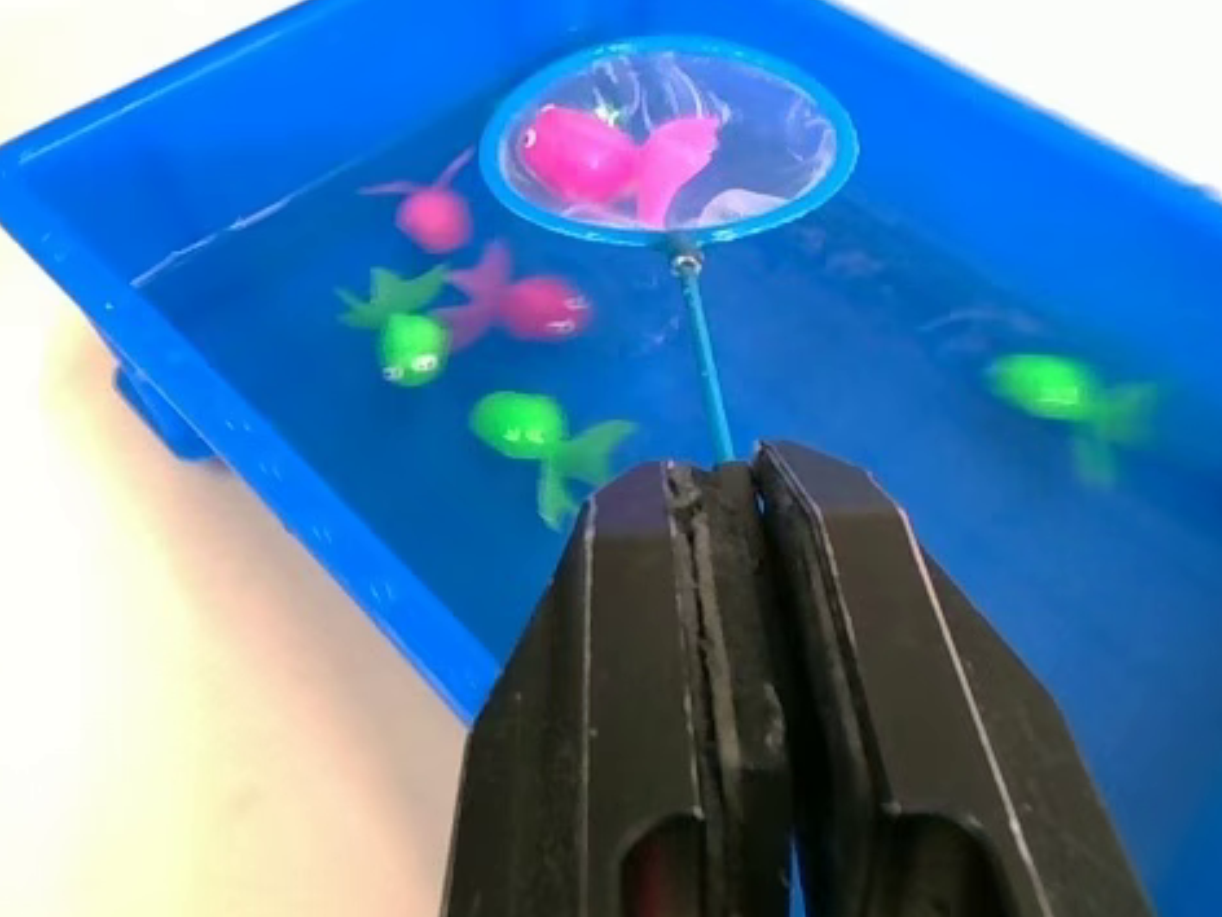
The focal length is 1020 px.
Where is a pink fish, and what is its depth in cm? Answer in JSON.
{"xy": [433, 216], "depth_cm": 28.5}
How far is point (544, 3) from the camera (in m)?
0.316
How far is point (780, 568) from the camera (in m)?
0.075
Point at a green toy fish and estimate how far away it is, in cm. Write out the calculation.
Position in the image: (1060, 389)
Edge pixels: (992, 390), (1136, 440)
Span in pixels = sqrt((1136 - 992)^2 + (440 - 390)^2) = 152 px
Physical span: about 3.6 cm
Distance = focal length * physical span / span in pixels = 1020 * 3.6 / 152 = 24.2 cm
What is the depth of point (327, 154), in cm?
29.4
